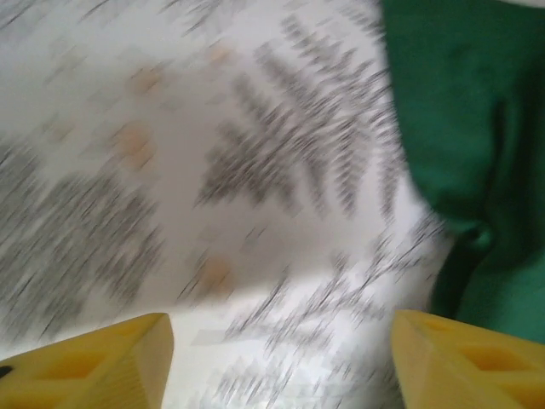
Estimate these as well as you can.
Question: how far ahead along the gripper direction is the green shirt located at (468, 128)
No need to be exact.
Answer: Around 9cm forward.

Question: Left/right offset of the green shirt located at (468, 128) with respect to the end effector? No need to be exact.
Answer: Around 9cm to the right.

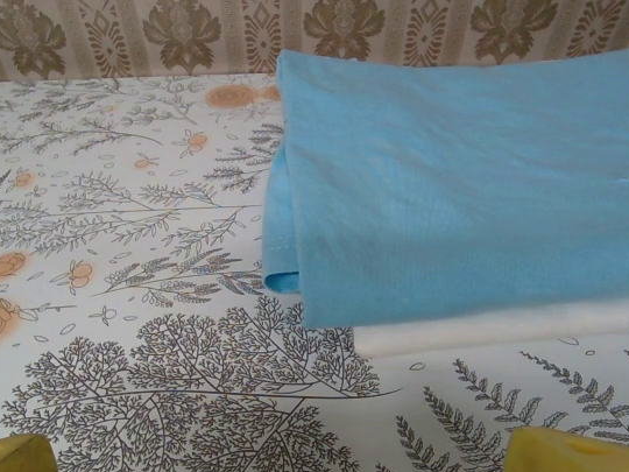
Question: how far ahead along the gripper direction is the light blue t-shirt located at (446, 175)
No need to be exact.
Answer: Around 14cm forward.

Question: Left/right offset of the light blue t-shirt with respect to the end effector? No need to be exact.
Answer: Around 8cm to the right.

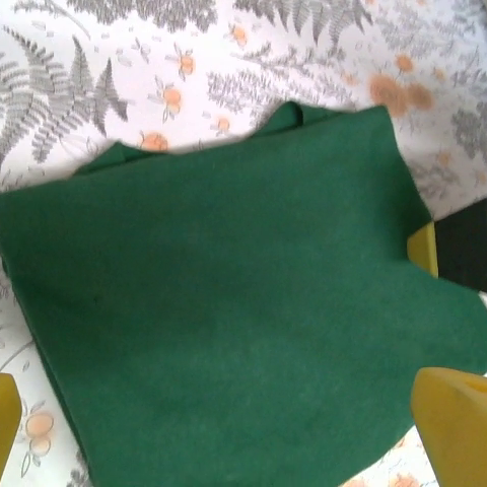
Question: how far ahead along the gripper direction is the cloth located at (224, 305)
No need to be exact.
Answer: Around 13cm forward.

